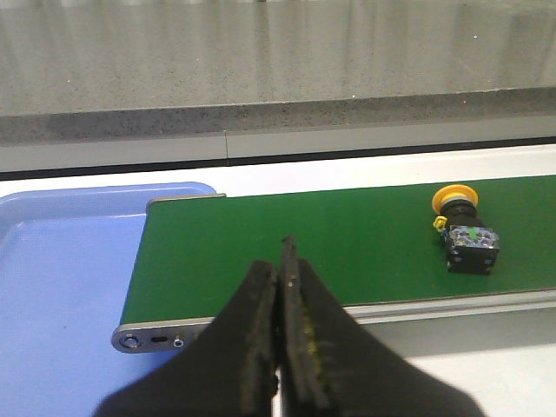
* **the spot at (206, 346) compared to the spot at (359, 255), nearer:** spot at (206, 346)
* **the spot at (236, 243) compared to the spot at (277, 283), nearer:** spot at (277, 283)
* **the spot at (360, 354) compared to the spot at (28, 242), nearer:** spot at (360, 354)
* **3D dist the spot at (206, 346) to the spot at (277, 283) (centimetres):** 4
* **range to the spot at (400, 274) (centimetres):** 34
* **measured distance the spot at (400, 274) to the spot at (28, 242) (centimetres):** 40
